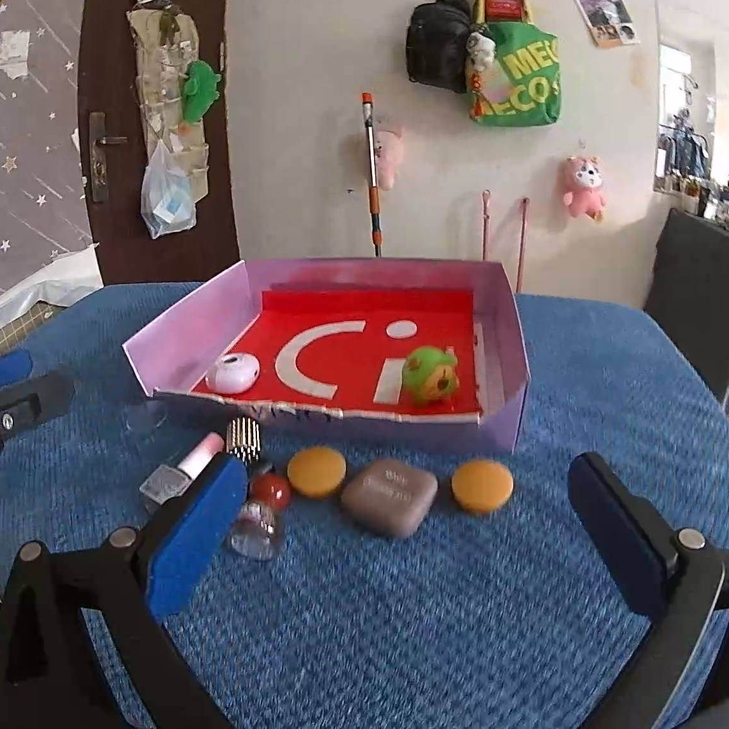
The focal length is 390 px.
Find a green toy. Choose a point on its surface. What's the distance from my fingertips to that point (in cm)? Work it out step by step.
Where the fingertips would meet: pixel (408, 451), depth ≈ 12.9 cm
Green toy: pixel (428, 374), depth ≈ 28.2 cm
Forward = object depth − fingertip depth = 28.2 − 12.9 = 15.3 cm
Right of the fingertips ≈ 1.5 cm
Down from the fingertips ≈ -1.4 cm
Total distance = √(forward² + right² + down²) = √(15.3² + 1.5² + (-1.4)²) = 15.4 cm
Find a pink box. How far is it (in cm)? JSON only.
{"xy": [506, 418], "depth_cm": 23.8}
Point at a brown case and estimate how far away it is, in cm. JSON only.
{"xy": [390, 497], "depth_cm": 20.9}
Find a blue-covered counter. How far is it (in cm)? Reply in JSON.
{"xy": [404, 614], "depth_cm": 16.1}
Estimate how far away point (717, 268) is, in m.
0.939
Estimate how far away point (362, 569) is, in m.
0.184
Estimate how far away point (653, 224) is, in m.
1.298
